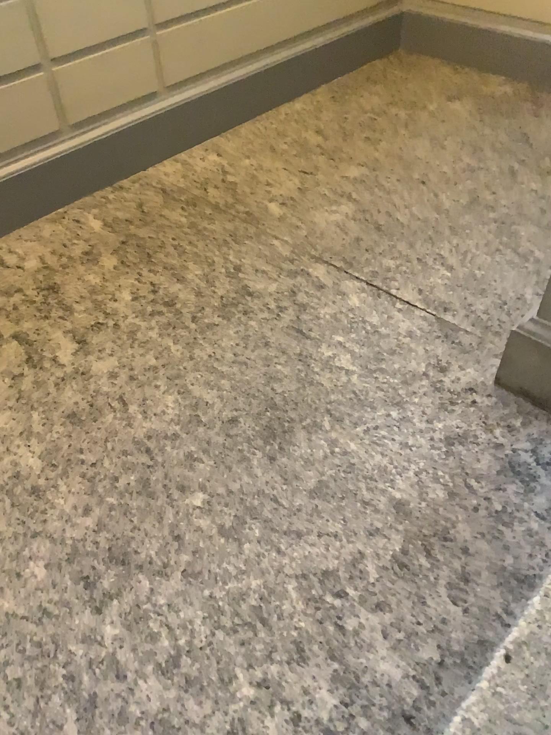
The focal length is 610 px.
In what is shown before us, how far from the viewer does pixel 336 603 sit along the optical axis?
1.61m

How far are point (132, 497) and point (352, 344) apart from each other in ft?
3.22

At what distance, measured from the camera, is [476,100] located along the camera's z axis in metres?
3.87

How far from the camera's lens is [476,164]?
3.28 metres

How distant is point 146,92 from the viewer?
10.4ft

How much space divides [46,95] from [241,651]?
8.25 ft

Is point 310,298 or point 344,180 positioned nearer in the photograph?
point 310,298

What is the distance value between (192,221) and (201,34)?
44.0 inches

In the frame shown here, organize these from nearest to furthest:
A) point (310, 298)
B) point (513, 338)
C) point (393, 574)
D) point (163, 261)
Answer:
1. point (393, 574)
2. point (513, 338)
3. point (310, 298)
4. point (163, 261)

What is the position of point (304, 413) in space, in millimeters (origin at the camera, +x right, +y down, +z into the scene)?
(102, 183, 2072)

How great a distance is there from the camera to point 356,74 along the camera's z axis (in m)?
4.20

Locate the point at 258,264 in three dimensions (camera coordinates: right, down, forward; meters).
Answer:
(-0.07, -0.42, 2.69)

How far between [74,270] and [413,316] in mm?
1486

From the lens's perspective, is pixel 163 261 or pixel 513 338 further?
pixel 163 261

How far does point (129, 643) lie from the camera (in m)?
1.55

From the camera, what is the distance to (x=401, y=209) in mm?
2973

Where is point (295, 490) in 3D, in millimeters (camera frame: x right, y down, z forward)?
(65, 399, 1853)

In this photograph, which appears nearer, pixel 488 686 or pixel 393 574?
pixel 488 686

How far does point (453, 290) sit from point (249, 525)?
134 centimetres

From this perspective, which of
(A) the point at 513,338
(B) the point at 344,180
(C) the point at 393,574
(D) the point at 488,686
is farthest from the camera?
(B) the point at 344,180

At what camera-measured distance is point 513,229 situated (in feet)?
9.21

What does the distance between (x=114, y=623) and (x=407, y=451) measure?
1.00m

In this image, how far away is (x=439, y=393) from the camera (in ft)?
6.95
